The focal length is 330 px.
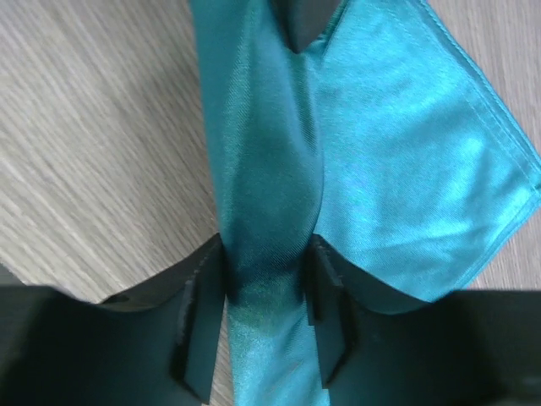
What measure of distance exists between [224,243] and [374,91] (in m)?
0.091

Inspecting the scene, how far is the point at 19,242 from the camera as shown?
129 mm

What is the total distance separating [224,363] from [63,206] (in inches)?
4.51

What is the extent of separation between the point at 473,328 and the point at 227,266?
10.1 centimetres

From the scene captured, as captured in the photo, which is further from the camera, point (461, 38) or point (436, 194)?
point (436, 194)

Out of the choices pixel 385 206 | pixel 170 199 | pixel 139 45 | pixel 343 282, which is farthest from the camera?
pixel 385 206

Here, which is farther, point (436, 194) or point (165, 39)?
point (436, 194)

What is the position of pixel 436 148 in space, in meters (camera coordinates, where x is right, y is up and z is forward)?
(0.082, 0.027, 0.163)

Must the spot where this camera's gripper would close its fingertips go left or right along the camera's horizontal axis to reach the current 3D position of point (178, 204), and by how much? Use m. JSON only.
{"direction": "left", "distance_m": 0.037}

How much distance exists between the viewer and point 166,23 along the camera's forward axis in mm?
115

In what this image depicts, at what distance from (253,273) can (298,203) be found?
0.031 metres

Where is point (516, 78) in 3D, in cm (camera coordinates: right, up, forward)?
(12.0, 6.1, 16.1)

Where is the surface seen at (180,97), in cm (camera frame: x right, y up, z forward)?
(-3.5, 4.0, 12.5)

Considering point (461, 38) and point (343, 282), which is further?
point (461, 38)

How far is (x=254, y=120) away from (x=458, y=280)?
0.170 meters

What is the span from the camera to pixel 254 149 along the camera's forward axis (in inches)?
4.40

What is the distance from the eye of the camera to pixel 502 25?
14.9cm

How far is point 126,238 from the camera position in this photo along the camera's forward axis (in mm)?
139

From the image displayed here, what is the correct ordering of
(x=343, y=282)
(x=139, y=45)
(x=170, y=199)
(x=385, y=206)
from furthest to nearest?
(x=385, y=206)
(x=170, y=199)
(x=139, y=45)
(x=343, y=282)

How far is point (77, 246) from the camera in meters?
0.135

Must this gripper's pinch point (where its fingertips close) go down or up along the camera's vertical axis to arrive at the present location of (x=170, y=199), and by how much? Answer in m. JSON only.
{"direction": "up", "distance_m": 0.019}

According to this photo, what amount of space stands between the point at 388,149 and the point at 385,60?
4.0 centimetres

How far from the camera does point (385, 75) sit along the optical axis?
5.62 inches

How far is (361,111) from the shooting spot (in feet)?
0.478

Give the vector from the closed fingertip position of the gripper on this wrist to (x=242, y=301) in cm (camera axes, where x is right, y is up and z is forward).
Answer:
(-0.9, -2.0, -2.1)

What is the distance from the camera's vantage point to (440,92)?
0.152m

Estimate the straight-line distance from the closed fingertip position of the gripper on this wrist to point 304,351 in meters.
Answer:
0.058
